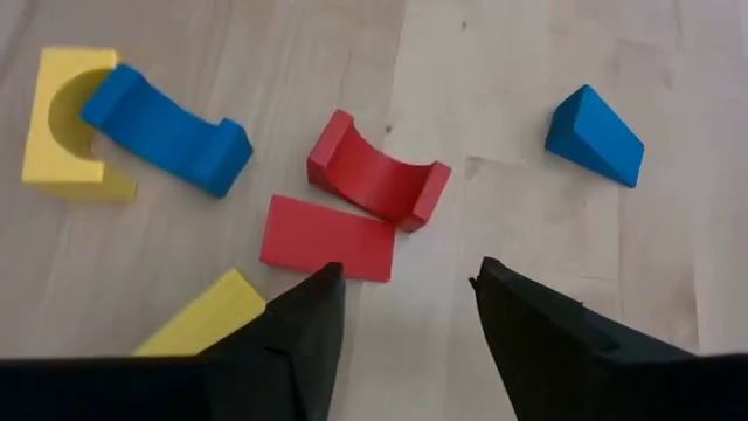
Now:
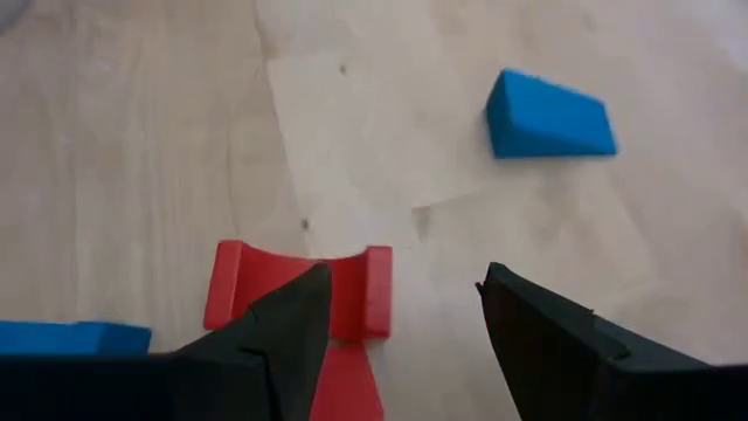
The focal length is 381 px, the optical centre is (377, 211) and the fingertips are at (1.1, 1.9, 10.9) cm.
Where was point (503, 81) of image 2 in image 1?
[580, 94]
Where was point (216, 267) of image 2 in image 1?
[329, 125]
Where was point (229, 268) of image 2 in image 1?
[334, 130]
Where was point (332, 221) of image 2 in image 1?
[409, 136]
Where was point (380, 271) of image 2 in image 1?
[438, 180]
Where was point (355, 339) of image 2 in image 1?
[395, 220]
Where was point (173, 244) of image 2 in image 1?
[289, 96]
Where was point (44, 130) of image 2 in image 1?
out of view
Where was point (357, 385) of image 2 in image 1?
[382, 249]
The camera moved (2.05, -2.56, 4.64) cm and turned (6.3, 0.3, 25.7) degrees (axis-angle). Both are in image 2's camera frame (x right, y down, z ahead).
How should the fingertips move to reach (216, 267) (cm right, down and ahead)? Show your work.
Match in image 1: (329, 125)
Lens distortion: small
Corrected for the turn = (329, 125) rotated by (-6.3, -0.3, -25.7) degrees = (305, 196)
Shift in x = 305 - 216 = 89 px
Pixels from centre = 305 - 377 = -72 px
Depth = (focal length * move right - pixels from centre * move ahead) / shift = (381 * 2.05 - (-72) * 4.64) / 89 = (781.05 - (-334.08)) / 89 = 1115.13 / 89 = 12.5 cm
Right of the camera = (x - centre x) * depth / focal length = (216 - 377) * 12.5 / 381 = -5.3 cm
Down from the camera = (y - centre y) * depth / focal length = (267 - 211) * 12.5 / 381 = 1.8 cm
From the fingertips = (right, down, depth) - fingertips = (-5.3, 1.8, 12.5) - (1.1, 1.9, 10.9) = (-6.4, -0.1, 1.6) cm
Between the fingers? no
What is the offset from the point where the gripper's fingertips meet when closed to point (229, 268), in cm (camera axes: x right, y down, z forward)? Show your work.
Match in image 1: (334, 130)
Lens distortion: small
Corrected for the turn = (334, 130) rotated by (-6.3, -0.3, -25.7) degrees = (311, 198)
Shift in x = 311 - 229 = 82 px
Pixels from centre = 311 - 377 = -66 px
Depth = (focal length * move right - pixels from centre * move ahead) / shift = (381 * 2.05 - (-66) * 4.64) / 82 = (781.05 - (-306.24)) / 82 = 1087.29 / 82 = 13.3 cm
Right of the camera = (x - centre x) * depth / focal length = (229 - 377) * 13.3 / 381 = -5.2 cm
Down from the camera = (y - centre y) * depth / focal length = (268 - 211) * 13.3 / 381 = 2.0 cm
From the fingertips = (right, down, depth) - fingertips = (-5.2, 2.0, 13.3) - (1.1, 1.9, 10.9) = (-6.3, 0.1, 2.4) cm
Between the fingers? no
